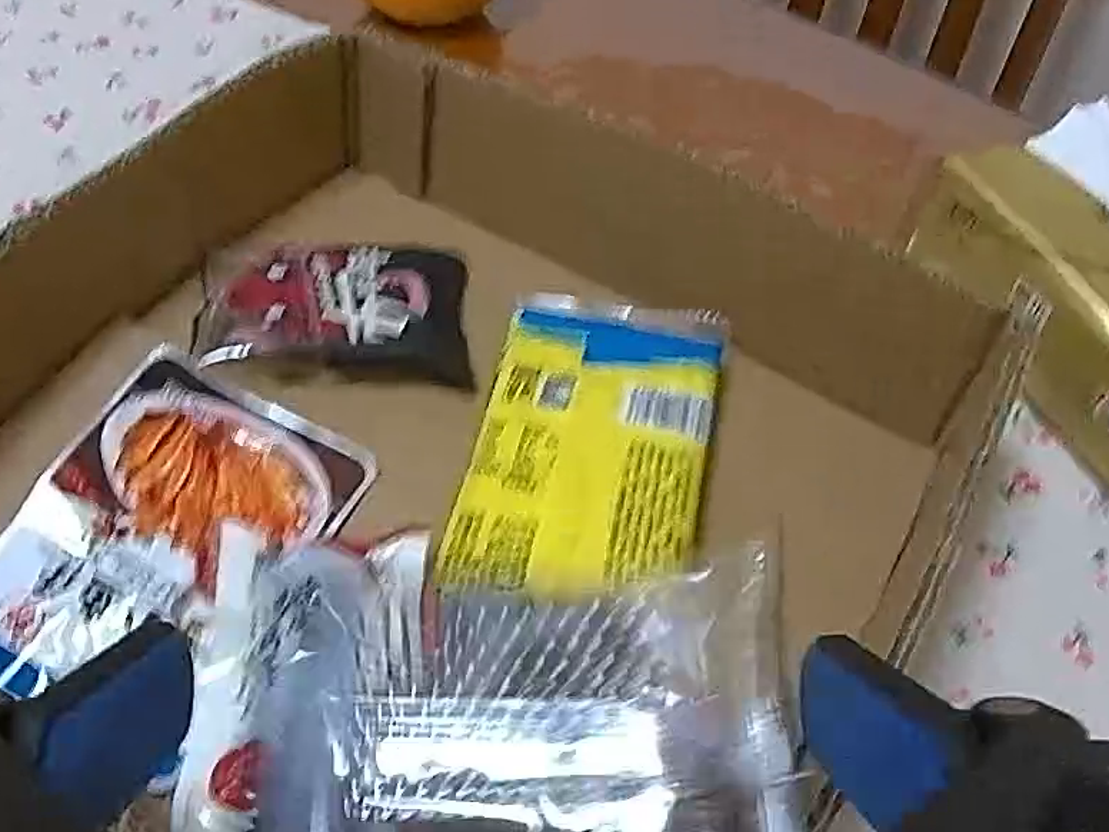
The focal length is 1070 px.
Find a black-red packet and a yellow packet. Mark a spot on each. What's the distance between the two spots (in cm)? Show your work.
Black-red packet: at (342, 309), depth ≈ 32.3 cm
Yellow packet: at (586, 459), depth ≈ 29.1 cm
Gap across the image ≈ 8.4 cm
Depth gap = 32.3 − 29.1 = 3.2 cm
Straight-line distance = √(gap across the image² + depth gap²) = √(8.4² + 3.2²) = 9.0 cm
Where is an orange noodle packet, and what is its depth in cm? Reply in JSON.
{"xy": [206, 475], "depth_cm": 28.9}
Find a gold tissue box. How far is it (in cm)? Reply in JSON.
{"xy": [1092, 309], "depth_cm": 32.2}
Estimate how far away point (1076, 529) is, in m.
0.33
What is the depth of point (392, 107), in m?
0.37
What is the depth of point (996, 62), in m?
1.04
